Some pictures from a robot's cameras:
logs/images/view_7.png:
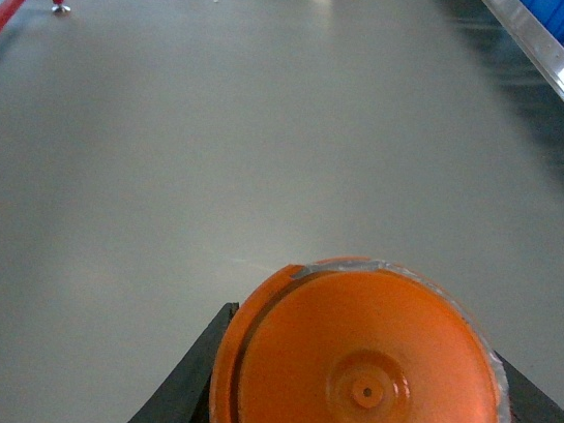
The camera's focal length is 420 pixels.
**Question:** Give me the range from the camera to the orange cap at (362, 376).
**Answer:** 6.3 centimetres

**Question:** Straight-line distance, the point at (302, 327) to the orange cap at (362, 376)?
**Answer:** 1.2 centimetres

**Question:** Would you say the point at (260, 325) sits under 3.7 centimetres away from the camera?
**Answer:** no

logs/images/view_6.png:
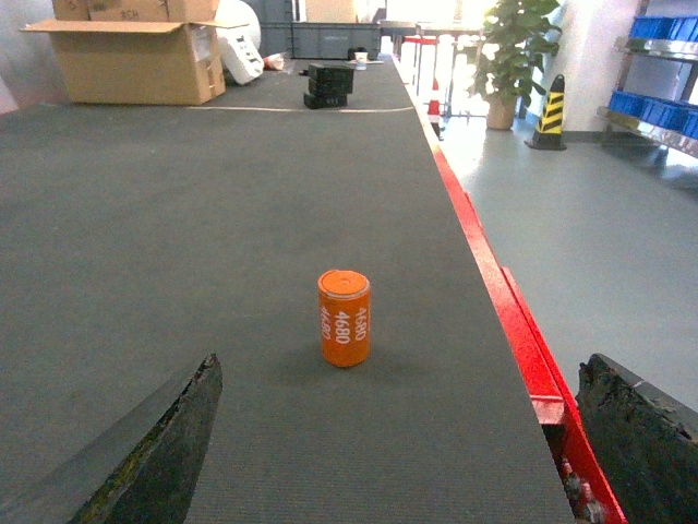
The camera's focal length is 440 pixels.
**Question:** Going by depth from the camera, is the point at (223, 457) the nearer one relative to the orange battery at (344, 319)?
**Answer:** yes

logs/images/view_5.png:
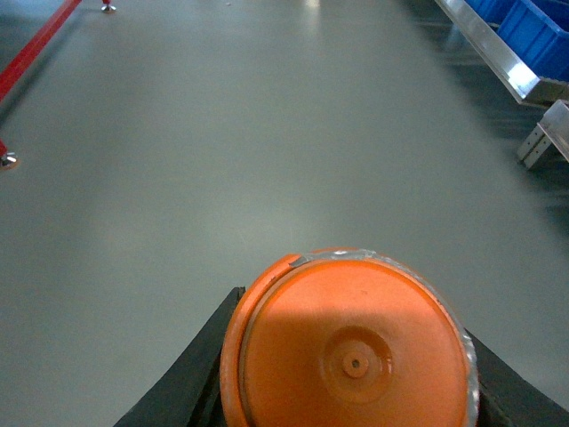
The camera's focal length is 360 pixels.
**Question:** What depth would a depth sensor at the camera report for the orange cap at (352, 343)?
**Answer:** 6.4 centimetres

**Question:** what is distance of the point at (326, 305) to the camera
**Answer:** 6.6 centimetres

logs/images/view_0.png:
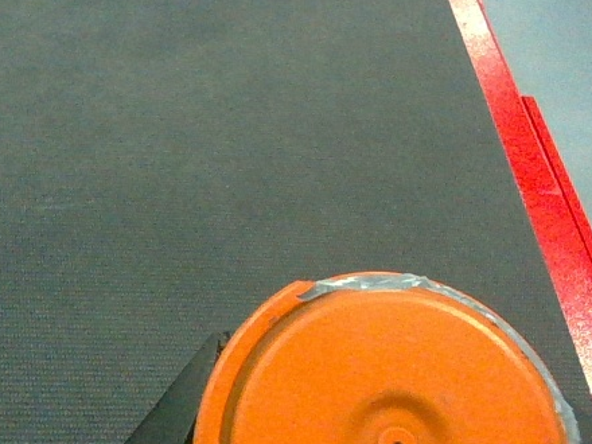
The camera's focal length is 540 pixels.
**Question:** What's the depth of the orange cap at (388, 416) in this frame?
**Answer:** 6.3 centimetres

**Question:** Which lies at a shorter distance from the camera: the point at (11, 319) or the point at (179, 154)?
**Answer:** the point at (11, 319)

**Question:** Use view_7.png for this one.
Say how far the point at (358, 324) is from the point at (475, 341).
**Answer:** 1.9 centimetres

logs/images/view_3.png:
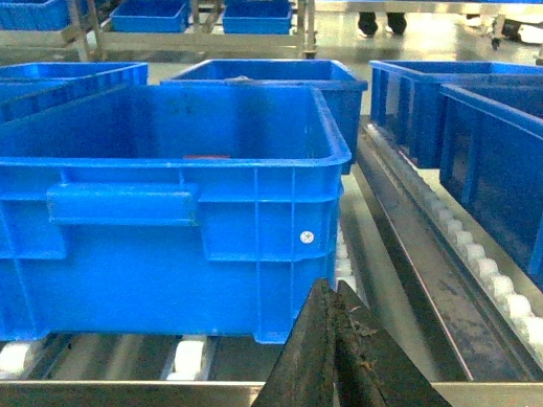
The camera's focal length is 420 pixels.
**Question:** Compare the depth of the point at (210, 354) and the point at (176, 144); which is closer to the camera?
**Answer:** the point at (210, 354)

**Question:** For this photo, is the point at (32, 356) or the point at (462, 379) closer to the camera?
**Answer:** the point at (462, 379)

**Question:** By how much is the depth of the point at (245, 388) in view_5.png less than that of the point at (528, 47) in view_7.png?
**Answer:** 149.3 centimetres

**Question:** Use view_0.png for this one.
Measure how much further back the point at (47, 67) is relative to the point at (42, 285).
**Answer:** 10.8 centimetres

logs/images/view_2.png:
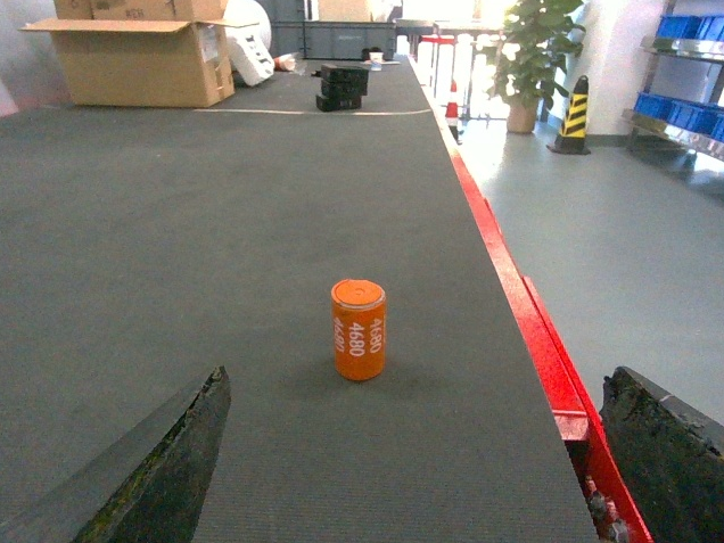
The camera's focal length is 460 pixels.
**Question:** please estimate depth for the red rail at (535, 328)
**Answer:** 46.9 centimetres

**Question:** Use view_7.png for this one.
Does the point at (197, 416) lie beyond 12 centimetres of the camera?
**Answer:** no

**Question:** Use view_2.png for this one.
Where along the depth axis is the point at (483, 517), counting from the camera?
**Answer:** 29.3 centimetres

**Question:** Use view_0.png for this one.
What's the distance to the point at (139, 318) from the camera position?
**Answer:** 24.8 centimetres

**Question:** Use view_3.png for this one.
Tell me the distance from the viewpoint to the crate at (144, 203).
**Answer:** 29.2 centimetres

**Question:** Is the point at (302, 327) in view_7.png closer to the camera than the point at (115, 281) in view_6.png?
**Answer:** yes

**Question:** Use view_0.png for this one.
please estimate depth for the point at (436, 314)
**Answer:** 6.6 centimetres

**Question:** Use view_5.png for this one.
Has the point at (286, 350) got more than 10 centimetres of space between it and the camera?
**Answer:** no

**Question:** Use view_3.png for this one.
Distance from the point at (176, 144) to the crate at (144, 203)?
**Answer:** 44.7 centimetres

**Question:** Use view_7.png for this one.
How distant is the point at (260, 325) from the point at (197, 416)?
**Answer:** 1.6 centimetres

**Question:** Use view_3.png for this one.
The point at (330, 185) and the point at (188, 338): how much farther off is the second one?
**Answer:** 7.3 centimetres

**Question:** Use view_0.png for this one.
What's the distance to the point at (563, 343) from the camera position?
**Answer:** 25.6 centimetres

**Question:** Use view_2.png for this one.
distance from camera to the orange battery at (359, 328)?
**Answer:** 37.4 centimetres

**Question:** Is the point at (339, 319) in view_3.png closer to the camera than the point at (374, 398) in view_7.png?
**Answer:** no

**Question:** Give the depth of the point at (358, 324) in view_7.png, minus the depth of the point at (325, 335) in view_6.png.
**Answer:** -32.6 centimetres

